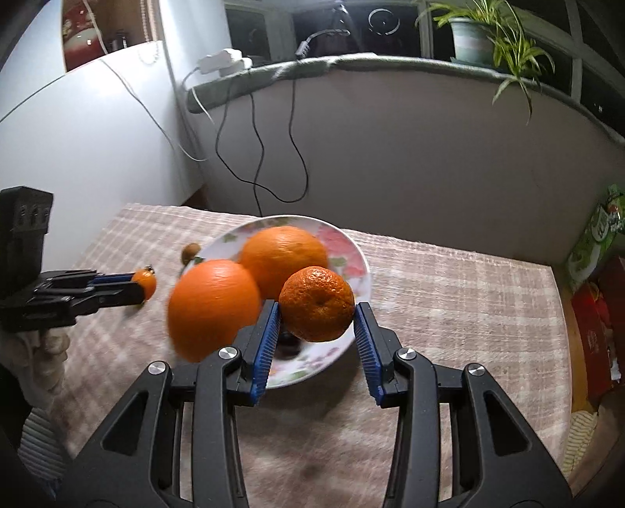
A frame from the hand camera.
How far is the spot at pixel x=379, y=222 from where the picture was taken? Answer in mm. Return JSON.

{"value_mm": 604}

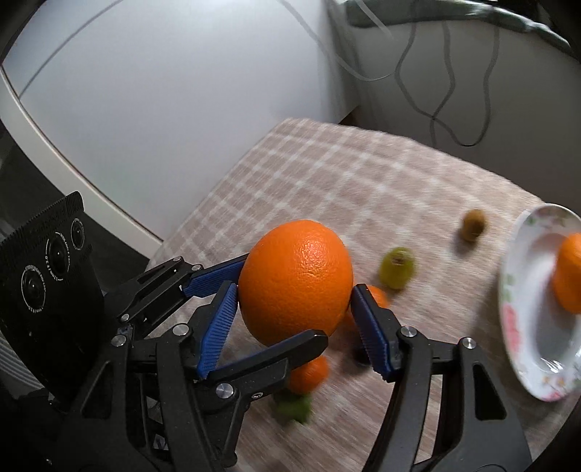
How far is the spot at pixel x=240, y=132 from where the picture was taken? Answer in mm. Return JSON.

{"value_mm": 387}

